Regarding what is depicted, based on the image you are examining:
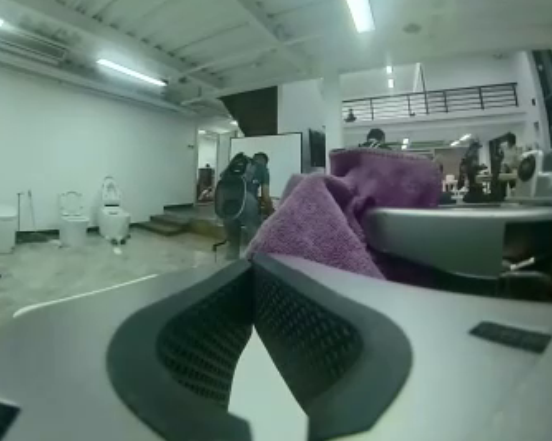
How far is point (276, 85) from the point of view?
3.917 metres

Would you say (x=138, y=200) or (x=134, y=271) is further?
(x=138, y=200)

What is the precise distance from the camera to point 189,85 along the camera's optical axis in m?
4.166

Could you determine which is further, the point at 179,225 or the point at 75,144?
the point at 179,225

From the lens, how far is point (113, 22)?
2.020 m

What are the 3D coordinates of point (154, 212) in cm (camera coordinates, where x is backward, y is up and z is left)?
(-530.3, 7.8, 269.7)

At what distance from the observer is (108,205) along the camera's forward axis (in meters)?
4.037

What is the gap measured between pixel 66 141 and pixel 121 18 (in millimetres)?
2394

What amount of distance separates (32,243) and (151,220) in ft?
8.394

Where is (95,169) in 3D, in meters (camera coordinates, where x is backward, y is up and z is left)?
(-3.835, 0.746, 3.289)

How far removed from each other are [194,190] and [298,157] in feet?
12.207

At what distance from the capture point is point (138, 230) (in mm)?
4605

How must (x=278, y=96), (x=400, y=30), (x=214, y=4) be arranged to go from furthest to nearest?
(x=278, y=96) > (x=400, y=30) > (x=214, y=4)

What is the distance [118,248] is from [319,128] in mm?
4462

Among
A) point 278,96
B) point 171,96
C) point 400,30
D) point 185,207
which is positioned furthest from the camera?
point 185,207

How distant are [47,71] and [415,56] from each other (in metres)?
5.618

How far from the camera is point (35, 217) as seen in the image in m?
3.074

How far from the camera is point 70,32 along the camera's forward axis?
6.616 ft

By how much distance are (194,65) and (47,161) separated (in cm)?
297.7

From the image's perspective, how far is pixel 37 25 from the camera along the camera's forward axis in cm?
170.0

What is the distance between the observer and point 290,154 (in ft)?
11.533

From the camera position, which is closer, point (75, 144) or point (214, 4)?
point (214, 4)

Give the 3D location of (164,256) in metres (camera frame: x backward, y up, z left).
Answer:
(-3.520, -0.586, 1.582)
